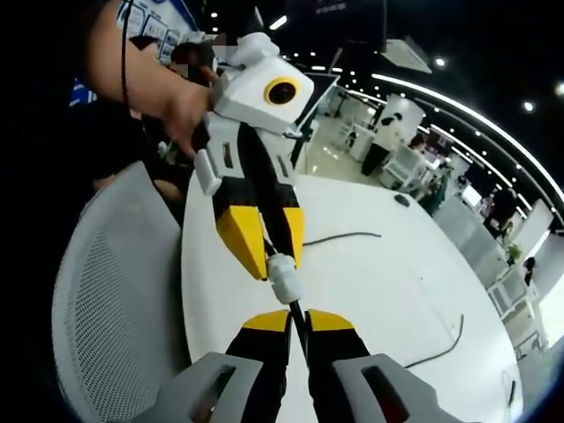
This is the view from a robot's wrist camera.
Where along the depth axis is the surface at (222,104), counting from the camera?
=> It's 123mm away.
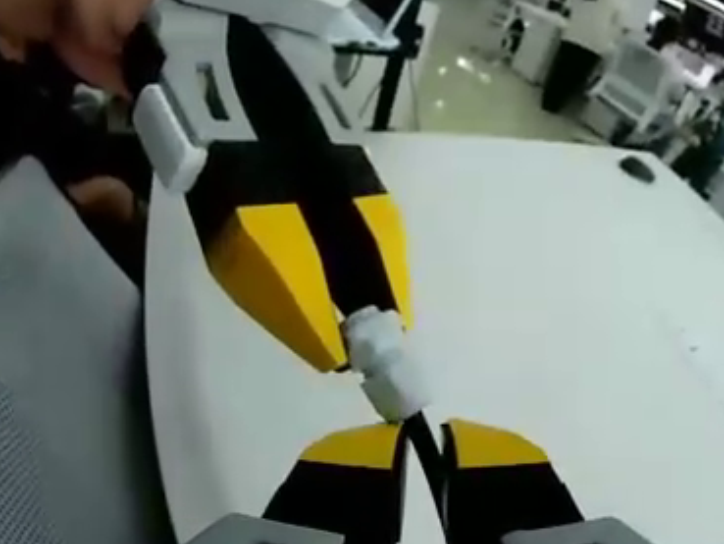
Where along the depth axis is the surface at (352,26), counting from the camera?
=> It's 546mm away.
